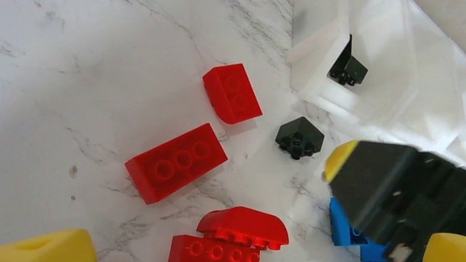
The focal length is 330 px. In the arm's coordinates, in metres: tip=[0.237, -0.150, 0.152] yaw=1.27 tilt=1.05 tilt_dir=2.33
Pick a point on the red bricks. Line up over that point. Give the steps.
Red bricks: pixel (177, 162)
Where the gripper would land: (108, 253)
Offset right in the picture ≈ 0.029 m
Offset up in the picture ≈ 0.059 m
Picture right, in the arm's axes = (cos(yaw), sin(yaw)) = (cos(1.27), sin(1.27)) = (0.296, 0.955)
Picture up, in the arm's axes = (-sin(yaw), cos(yaw)) = (-0.955, 0.296)
Move = offset right × picture right + offset up × picture up = 0.029 × (0.296, 0.955) + 0.059 × (-0.955, 0.296) = (-0.048, 0.045) m
Target = tip + move = (0.237, -0.150) + (-0.048, 0.045) = (0.189, -0.105) m
Length of the move = √((-0.048)² + 0.045²) = 0.066 m
Lined up before the move (within 0.02 m)? 0.066 ≥ 0.02, so no
